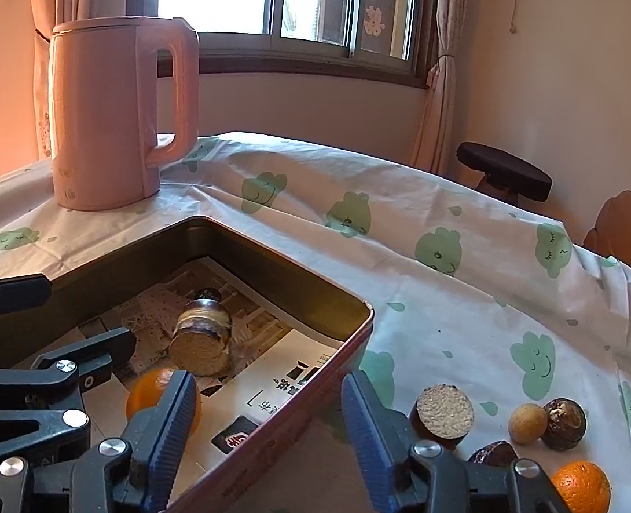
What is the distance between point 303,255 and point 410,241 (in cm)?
10.1

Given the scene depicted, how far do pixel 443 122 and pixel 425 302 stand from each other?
2.136 m

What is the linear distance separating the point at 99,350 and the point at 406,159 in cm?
231.7

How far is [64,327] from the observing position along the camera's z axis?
18.1cm

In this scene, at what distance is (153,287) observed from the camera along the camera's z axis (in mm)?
237

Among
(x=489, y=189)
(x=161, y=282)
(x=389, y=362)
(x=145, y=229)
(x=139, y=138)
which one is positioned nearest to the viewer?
(x=389, y=362)

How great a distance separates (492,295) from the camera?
0.290 meters

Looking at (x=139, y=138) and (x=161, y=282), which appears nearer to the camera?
(x=161, y=282)

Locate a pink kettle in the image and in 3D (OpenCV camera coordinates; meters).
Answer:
[121,113], at (-0.193, -0.153, 0.306)

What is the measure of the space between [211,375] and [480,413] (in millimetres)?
167

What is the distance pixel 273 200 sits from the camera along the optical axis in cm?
35.4

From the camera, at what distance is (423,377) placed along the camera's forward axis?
20.9 centimetres

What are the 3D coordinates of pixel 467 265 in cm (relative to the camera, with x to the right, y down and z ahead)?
(13.9, 0.6, 30.3)

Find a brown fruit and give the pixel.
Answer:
(564, 423)

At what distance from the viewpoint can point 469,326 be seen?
0.837 feet

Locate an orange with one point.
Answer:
(156, 391)

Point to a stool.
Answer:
(503,177)

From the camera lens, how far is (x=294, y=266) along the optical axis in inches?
8.33

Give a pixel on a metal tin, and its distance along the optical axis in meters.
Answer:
[356, 345], 0.169 meters

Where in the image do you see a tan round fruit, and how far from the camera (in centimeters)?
(528, 423), 16.6 centimeters

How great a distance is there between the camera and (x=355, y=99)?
5.427 ft

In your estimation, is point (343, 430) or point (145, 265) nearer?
point (343, 430)

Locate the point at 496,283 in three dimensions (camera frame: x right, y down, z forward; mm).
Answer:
(164, 21, 291)
